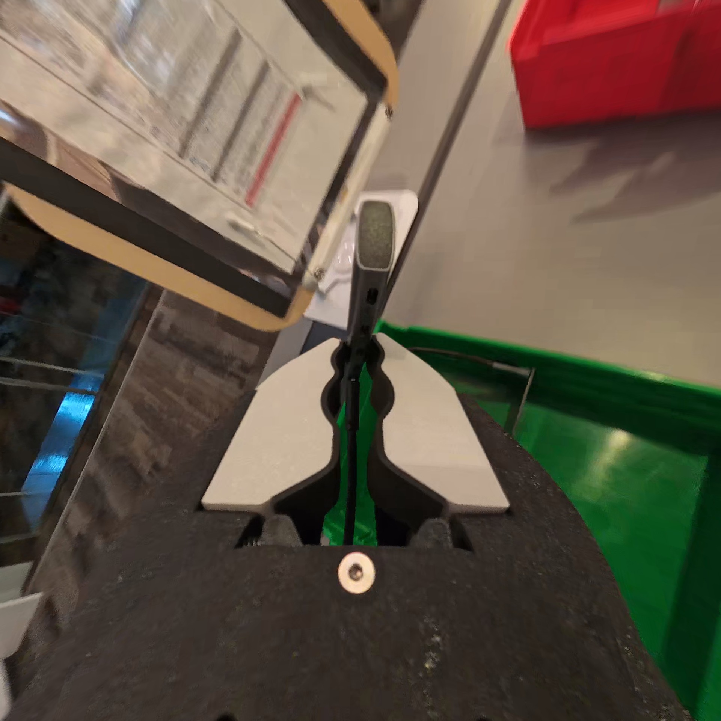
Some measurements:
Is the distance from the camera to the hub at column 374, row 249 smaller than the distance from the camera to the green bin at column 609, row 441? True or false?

true

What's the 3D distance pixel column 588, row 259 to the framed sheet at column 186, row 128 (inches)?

15.5

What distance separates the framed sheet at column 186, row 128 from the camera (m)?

0.242

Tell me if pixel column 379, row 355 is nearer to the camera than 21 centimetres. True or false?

true

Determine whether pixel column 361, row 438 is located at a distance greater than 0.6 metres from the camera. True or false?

false

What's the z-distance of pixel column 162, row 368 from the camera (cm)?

208.2

